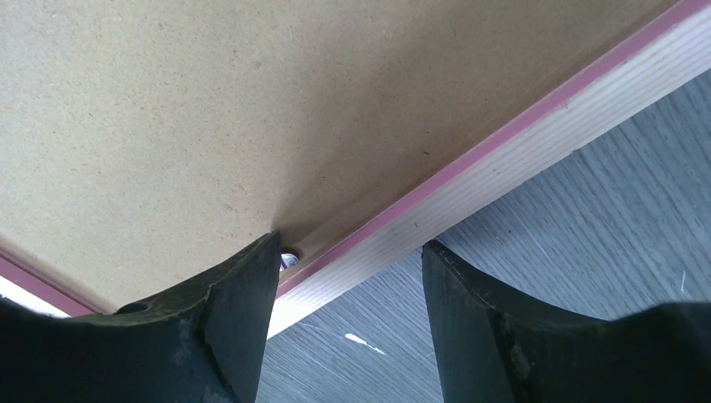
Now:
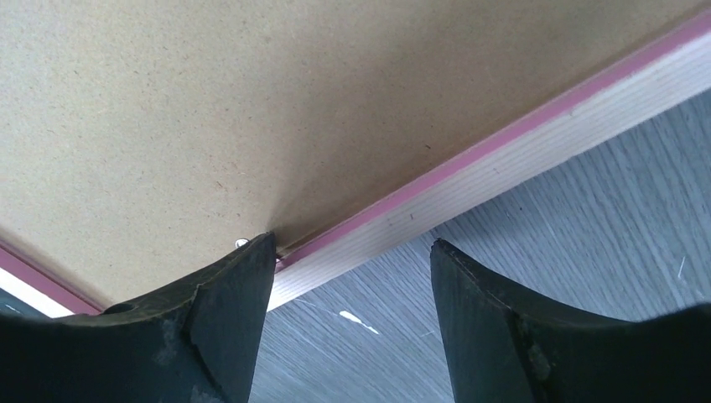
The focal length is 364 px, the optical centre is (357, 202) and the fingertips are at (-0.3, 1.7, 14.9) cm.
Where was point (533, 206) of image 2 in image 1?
[521, 228]
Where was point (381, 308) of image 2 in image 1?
[384, 330]
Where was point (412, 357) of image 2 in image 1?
[420, 375]
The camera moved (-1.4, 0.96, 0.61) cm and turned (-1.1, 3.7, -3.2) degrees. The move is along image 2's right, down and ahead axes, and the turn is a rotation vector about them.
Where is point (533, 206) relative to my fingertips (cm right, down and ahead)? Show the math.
Match in image 1: (521, 228)
Lens distortion: small
Without the rotation = (521, 228) rotated by (1.1, -3.7, 3.2) degrees = (492, 229)
Disparity in x = 492 − 533 = -41 px
Pixels from centre = 492 − 357 = 135 px
Depth = (focal length × move right − pixels from centre × move ahead) ÷ disparity = (364 × (-1.4) − 135 × 0.61) ÷ (-41) = (-509.6 − 82.35) ÷ (-41) = -591.95 ÷ (-41) = 14.4 cm
Right of the camera = (x − centre x) × depth ÷ focal length = (533 − 357) × 14.4 ÷ 364 = 7.0 cm
Down from the camera = (y − centre y) × depth ÷ focal length = (206 − 202) × 14.4 ÷ 364 = 0.2 cm
From the fingertips = (right, down, depth) − fingertips = (7.0, 0.2, 14.4) − (-0.3, 1.7, 14.9) = (7.3, -1.5, -0.5) cm
Between the fingers? no
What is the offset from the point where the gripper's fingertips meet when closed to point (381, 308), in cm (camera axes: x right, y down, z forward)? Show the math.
Match in image 1: (384, 330)
Lens distortion: small
Without the rotation = (384, 330) rotated by (1.1, -3.7, 3.2) degrees = (353, 323)
Disparity in x = 353 − 381 = -28 px
Pixels from centre = 353 − 357 = -4 px
Depth = (focal length × move right − pixels from centre × move ahead) ÷ disparity = (364 × (-1.4) − (-4) × 0.61) ÷ (-28) = (-509.6 − (-2.44)) ÷ (-28) = -507.16 ÷ (-28) = 18.1 cm
Right of the camera = (x − centre x) × depth ÷ focal length = (381 − 357) × 18.1 ÷ 364 = 1.2 cm
Down from the camera = (y − centre y) × depth ÷ focal length = (308 − 202) × 18.1 ÷ 364 = 5.3 cm
From the fingertips = (right, down, depth) − fingertips = (1.2, 5.3, 18.1) − (-0.3, 1.7, 14.9) = (1.5, 3.6, 3.2) cm
Between the fingers? no
